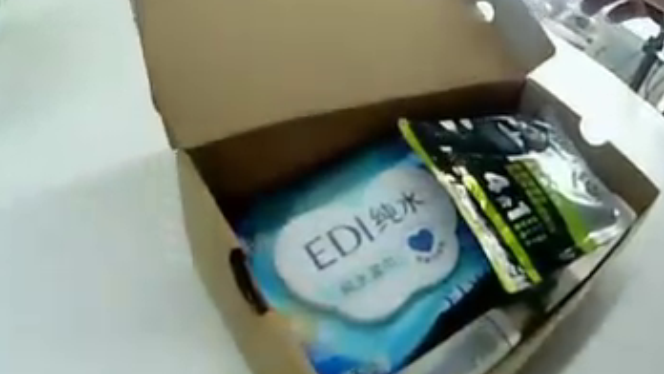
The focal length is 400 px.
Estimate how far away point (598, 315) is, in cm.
25.6
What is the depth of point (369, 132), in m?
0.241
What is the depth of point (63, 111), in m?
0.319
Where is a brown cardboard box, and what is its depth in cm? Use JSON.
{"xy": [304, 25], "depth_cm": 22.3}
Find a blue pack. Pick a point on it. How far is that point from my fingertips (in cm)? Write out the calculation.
Where the fingertips would meet: at (322, 367), depth: about 12.4 cm
Blue pack: at (363, 252), depth: about 21.6 cm
Forward = object depth - fingertip depth = 21.6 - 12.4 = 9.2 cm
Right of the fingertips: about 2.0 cm
Down from the fingertips: about -2.9 cm
Total distance = sqrt(forward^2 + right^2 + down^2) = sqrt(9.2^2 + 2.0^2 + (-2.9)^2) = 9.9 cm
